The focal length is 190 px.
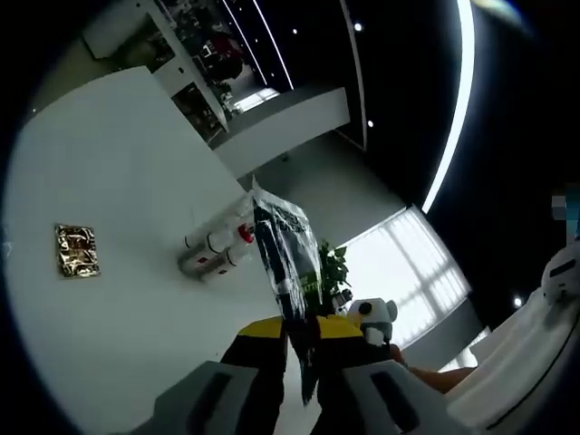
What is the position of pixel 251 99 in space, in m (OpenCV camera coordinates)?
(-1.361, -3.756, 4.457)

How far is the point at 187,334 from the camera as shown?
213mm

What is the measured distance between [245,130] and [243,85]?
387.2 centimetres

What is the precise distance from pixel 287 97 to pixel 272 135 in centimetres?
70.0

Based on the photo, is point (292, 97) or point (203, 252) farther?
point (292, 97)

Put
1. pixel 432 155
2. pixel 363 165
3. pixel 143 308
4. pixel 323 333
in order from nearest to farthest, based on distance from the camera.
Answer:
pixel 323 333
pixel 143 308
pixel 432 155
pixel 363 165

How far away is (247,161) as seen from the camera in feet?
8.729

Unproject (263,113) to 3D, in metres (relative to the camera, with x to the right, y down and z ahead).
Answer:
(-0.506, -1.653, 2.336)

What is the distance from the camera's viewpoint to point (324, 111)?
2.463 meters

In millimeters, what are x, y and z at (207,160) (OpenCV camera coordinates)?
(-390, -293, 711)

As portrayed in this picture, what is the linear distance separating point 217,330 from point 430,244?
2939 mm

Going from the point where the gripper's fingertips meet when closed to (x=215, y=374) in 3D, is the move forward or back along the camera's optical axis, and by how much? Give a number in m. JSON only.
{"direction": "back", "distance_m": 0.075}

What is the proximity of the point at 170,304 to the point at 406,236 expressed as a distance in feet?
9.470

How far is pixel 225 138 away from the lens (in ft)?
7.569

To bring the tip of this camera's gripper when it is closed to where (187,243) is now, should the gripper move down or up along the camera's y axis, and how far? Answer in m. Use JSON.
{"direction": "up", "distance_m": 0.028}

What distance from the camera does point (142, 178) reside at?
0.270 m

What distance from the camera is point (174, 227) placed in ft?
1.050

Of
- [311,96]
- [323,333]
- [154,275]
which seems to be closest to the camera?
[323,333]

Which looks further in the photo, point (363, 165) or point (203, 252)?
point (363, 165)

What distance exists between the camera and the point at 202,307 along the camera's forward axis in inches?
11.20

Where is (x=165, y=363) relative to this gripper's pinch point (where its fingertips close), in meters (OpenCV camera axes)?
(-0.158, 0.110, 0.020)

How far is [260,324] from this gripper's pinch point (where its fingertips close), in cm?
3.5

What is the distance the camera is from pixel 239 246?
1.086 feet

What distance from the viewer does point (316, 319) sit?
101 mm

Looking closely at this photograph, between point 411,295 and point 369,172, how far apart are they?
2.116 meters

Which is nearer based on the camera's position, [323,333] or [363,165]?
[323,333]

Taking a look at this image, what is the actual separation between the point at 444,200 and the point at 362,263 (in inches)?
60.34
